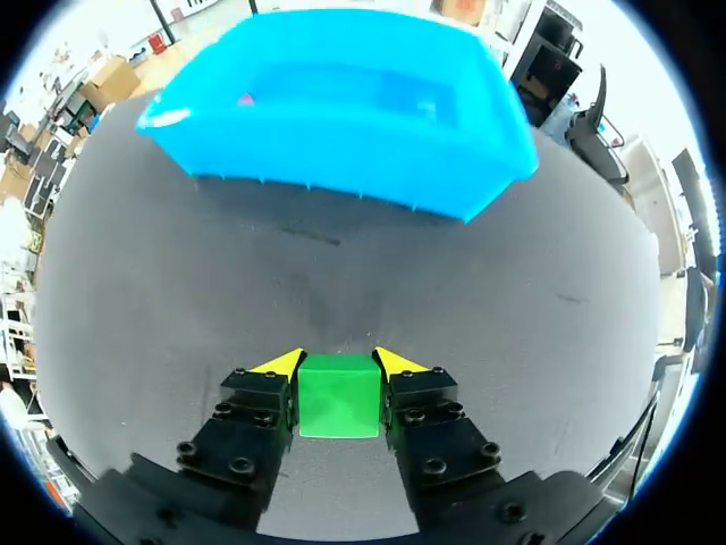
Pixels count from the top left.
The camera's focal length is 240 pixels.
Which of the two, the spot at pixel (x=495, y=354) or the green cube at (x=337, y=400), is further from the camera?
The spot at pixel (x=495, y=354)
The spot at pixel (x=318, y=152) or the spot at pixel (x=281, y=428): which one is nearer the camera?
The spot at pixel (x=281, y=428)
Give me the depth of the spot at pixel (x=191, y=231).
5.7 inches
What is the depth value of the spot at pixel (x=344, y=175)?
5.1 inches
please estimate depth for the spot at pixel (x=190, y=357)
4.9 inches
